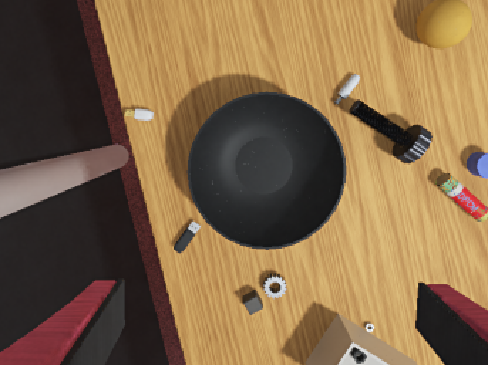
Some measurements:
Q1. In the end effector's frame, what displacement reaches the bolt at (406, 141) (cm)?
A1. Right: 19.0 cm; up: 1.2 cm; forward: 30.8 cm

Q2. Is the target, the plug at (140, 114), left or right of where the fingers are?
A2. Left

Q3. If the gripper were to line up with the plug at (187, 237), would it shift left or right?
A3. Left

Q4. Measure the sideways offset of pixel (209, 146) from the jaws. I need it in cm.
A4. Left: 4.3 cm

Q5. Shift needed to aim at the plug at (347, 88), excluding any forward motion (cm)?
A5. Right: 12.6 cm; up: 7.5 cm

Q6. If the end effector travels 60 cm straight along where it's pointed, does it stop short of the cube at (252, 301)? Write 1 for yes and 0 for no.
A6. 0

Q7. The plug at (140, 114) — how far ahead of the fingertips along the approach axis (cm)?
A7. 32.9 cm

